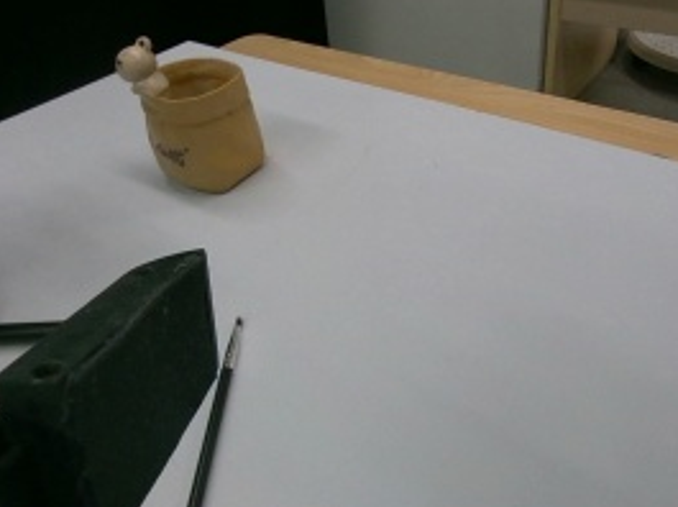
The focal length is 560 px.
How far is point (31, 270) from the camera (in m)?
0.361
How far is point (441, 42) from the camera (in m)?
1.611
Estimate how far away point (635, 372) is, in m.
0.268
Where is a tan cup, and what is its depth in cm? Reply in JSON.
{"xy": [198, 116], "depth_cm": 37.5}
